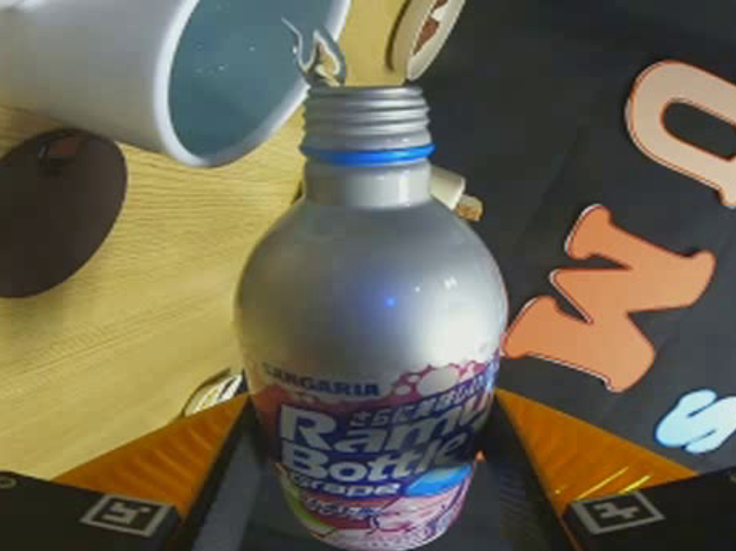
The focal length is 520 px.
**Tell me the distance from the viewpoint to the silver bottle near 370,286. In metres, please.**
0.100 metres

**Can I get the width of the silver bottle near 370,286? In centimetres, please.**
6.0 centimetres

